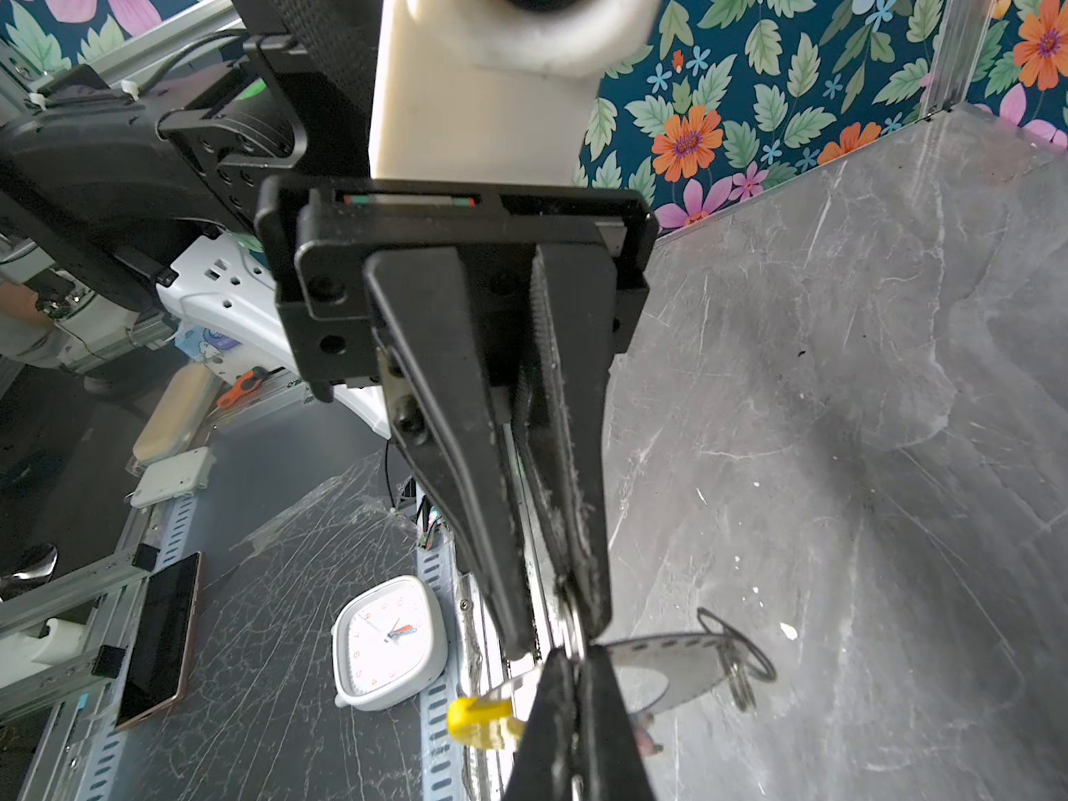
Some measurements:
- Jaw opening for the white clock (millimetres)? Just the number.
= 103
